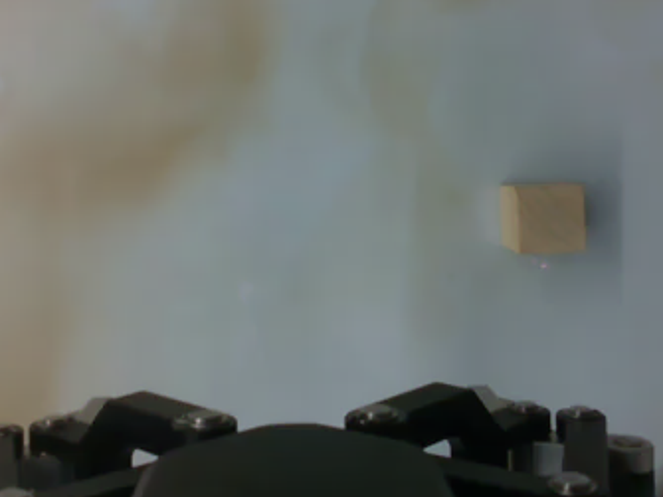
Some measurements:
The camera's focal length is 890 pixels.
[request] The small block: how wide (cm)?
[reply] 3.6 cm
[request] The white marble slab seen at (x=149, y=111) to the small block seen at (x=545, y=206), how far (cm)?
[reply] 18.7 cm
